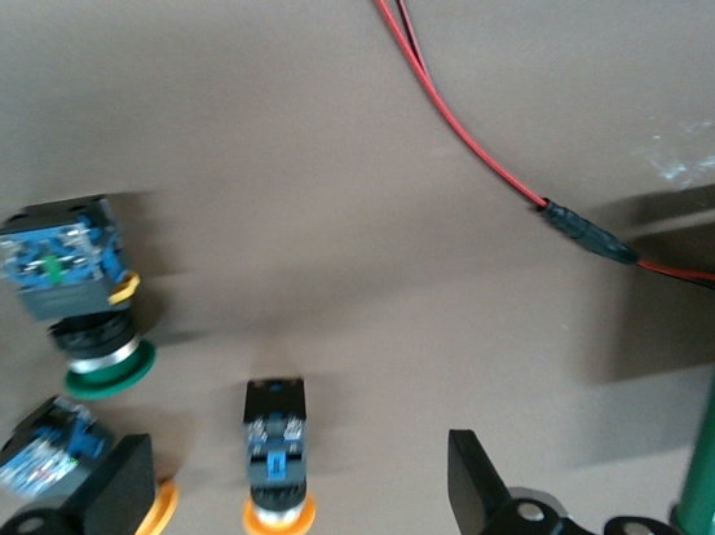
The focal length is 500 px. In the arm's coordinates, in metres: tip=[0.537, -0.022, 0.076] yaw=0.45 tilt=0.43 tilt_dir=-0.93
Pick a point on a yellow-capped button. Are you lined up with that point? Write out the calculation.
Yellow-capped button: at (276, 461)
Where the gripper would land: (297, 301)
Error right in the image ≈ -0.015 m
Error up in the image ≈ -0.067 m
Image right, in the arm's axes = (cos(yaw), sin(yaw)) = (cos(0.45), sin(0.45)) = (0.900, 0.435)
Image up, in the arm's axes = (-sin(yaw), cos(yaw)) = (-0.435, 0.900)
Move = error right × image right + error up × image up = -0.015 × (0.900, 0.435) + (-0.067) × (-0.435, 0.900) = (0.016, -0.067) m
Target = tip + move = (0.537, -0.022) + (0.016, -0.067) = (0.553, -0.089) m
Distance to move = √(0.016² + (-0.067)²) = 0.069 m
Lined up (within 0.02 m)? 0.069 ≥ 0.02, so no
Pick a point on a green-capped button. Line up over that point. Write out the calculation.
Green-capped button: at (71, 287)
Where the gripper would land: (297, 301)
Error right in the image ≈ -0.085 m
Error up in the image ≈ 0.032 m
Image right, in the arm's axes = (cos(yaw), sin(yaw)) = (cos(0.45), sin(0.45)) = (0.900, 0.435)
Image up, in the arm's axes = (-sin(yaw), cos(yaw)) = (-0.435, 0.900)
Move = error right × image right + error up × image up = -0.085 × (0.900, 0.435) + 0.032 × (-0.435, 0.900) = (-0.090, -0.008) m
Target = tip + move = (0.537, -0.022) + (-0.090, -0.008) = (0.447, -0.030) m
Distance to move = √((-0.090)² + (-0.008)²) = 0.090 m
Lined up to begin with (within 0.02 m)? 0.090 ≥ 0.02, so no
